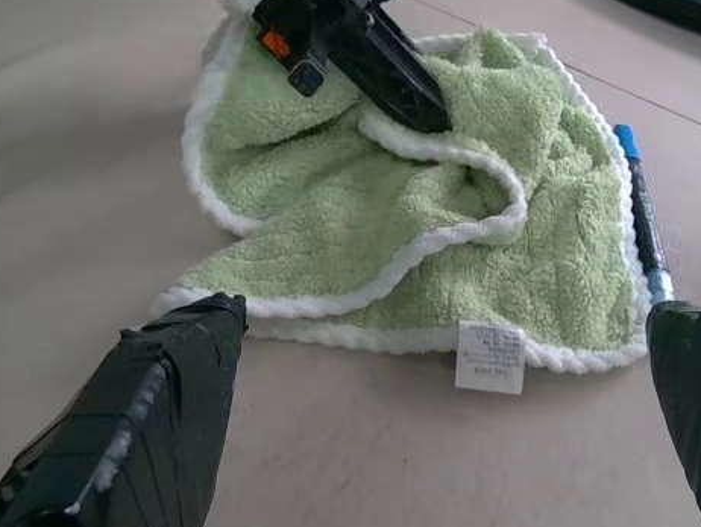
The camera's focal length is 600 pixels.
**Question:** Depth reading at the spot at pixel 499,479?
**Answer:** around 18.9 centimeters

**Question:** What is the distance between the camera and the spot at pixel 176,471?
**Answer:** around 7.2 centimeters

**Question:** Can you tell if the spot at pixel 52,205 is closer to the camera than the spot at pixel 282,292?
**Answer:** no

**Question:** More than 40 centimeters between the camera and the spot at pixel 446,151?
**Answer:** no

**Question:** Could you check which is nearer to the camera, the spot at pixel 545,55 or the spot at pixel 314,192?
**Answer:** the spot at pixel 314,192

**Question:** Report the point-to-point distance between the spot at pixel 52,205 and the spot at pixel 282,292.
**Answer:** around 11.9 centimeters

